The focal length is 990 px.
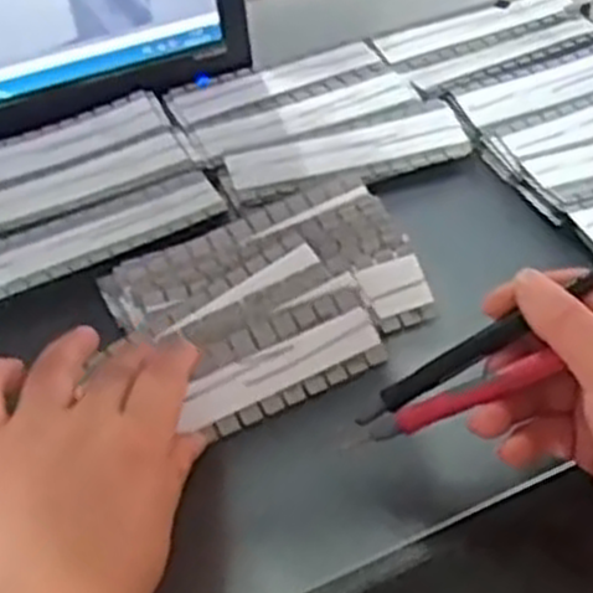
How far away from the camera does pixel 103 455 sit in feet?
1.13

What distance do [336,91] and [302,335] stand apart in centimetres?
20.9

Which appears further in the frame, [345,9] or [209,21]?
[345,9]

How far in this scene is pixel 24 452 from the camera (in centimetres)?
34.8

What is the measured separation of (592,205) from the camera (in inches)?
19.61

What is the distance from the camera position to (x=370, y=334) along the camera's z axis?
450 millimetres

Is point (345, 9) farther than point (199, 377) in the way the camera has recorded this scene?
Yes

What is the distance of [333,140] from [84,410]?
0.25 metres

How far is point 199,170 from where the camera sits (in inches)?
21.46

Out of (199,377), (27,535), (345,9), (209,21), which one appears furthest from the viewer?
(345,9)

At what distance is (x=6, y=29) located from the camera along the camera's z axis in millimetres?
558

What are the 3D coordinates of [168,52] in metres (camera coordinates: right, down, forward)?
(-0.076, -0.145, 0.603)

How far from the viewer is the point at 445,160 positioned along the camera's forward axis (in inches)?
21.61

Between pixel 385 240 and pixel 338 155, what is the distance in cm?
8.9

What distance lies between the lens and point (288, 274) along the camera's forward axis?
1.522ft

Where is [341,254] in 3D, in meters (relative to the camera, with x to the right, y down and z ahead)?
(0.022, -0.020, 0.472)

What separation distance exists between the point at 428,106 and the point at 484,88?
0.04 metres

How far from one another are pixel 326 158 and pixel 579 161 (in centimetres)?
13.7

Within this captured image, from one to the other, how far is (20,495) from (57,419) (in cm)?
3.0

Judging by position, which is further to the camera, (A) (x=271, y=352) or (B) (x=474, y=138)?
(B) (x=474, y=138)

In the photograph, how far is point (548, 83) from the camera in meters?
0.59

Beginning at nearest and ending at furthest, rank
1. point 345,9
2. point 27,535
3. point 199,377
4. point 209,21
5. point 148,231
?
point 27,535, point 199,377, point 148,231, point 209,21, point 345,9

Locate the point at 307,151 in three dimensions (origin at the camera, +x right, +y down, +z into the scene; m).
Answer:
(0.006, -0.079, 0.549)
